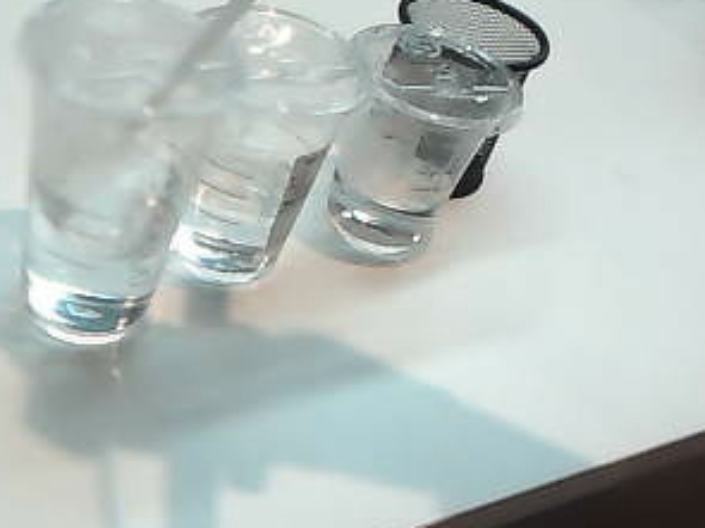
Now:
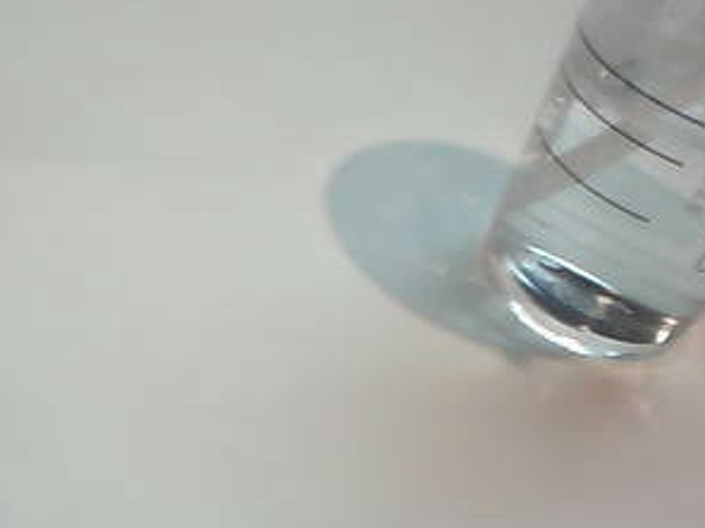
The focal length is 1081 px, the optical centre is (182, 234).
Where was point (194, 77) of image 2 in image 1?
out of view
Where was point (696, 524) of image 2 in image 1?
[138, 435]
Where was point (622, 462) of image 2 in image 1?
[98, 408]
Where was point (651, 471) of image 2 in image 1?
[116, 409]
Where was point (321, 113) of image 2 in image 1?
out of view
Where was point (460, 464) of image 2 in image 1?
out of view
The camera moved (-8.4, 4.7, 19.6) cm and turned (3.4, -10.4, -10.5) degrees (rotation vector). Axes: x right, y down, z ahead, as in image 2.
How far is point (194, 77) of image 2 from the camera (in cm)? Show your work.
In image 1: out of view, so can't triangulate
Estimated depth: about 39.3 cm
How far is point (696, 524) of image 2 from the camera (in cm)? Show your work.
In image 1: (138, 435)
Lens distortion: small
Corrected for the turn = (138, 435) rotated by (-3.4, 10.4, 10.5) degrees = (292, 510)
Shift in x = 292 - 696 = -404 px
Pixels from centre = 292 - 182 = 110 px
Depth = (focal length * move right - pixels from centre * move ahead) / shift = (1081 * (-8.4) - 110 * 19.6) / (-404) = (-9080.4 - 2156) / (-404) = -11236.4 / (-404) = 27.8 cm
